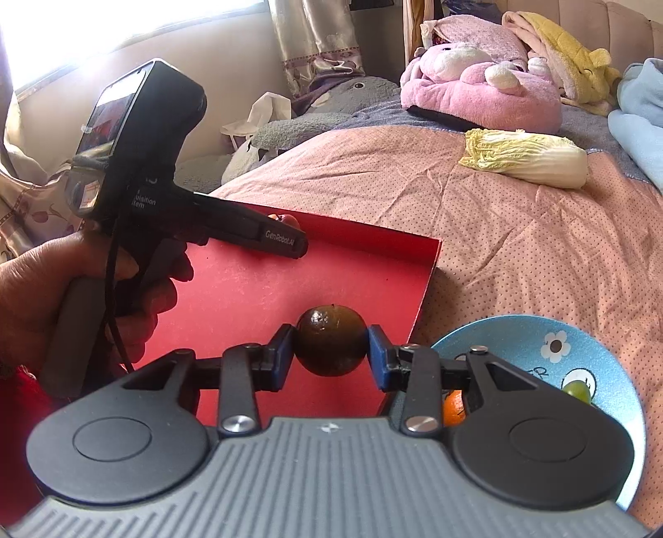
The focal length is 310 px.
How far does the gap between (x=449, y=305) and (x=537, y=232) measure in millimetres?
155

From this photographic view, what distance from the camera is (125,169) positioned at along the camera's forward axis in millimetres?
106

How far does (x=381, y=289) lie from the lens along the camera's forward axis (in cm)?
28.0

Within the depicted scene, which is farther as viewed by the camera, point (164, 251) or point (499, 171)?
point (499, 171)

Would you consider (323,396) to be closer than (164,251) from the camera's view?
No

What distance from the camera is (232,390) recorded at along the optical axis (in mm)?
68

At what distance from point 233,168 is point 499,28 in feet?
3.970

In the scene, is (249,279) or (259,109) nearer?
(249,279)

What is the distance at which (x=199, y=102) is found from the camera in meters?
0.124

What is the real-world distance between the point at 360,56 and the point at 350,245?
1401 millimetres

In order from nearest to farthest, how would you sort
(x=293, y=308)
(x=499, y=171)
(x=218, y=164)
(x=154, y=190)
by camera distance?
(x=154, y=190) → (x=293, y=308) → (x=499, y=171) → (x=218, y=164)

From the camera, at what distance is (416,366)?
83 mm

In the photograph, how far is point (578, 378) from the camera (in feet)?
0.575

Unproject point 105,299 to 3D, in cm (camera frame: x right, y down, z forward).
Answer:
(-11.4, 2.1, 12.5)

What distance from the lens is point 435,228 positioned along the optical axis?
1.109 ft

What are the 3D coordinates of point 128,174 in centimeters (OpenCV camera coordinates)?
(-8.7, -3.6, 10.8)

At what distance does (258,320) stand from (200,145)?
1.236 metres

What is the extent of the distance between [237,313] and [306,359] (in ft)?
0.562

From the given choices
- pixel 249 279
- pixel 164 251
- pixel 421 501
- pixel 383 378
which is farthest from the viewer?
pixel 249 279

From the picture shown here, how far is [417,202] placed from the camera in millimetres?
378

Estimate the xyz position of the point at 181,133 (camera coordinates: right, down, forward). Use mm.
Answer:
(-69, -58, 123)

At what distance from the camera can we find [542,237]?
0.950ft

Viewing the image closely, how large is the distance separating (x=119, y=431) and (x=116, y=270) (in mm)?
101
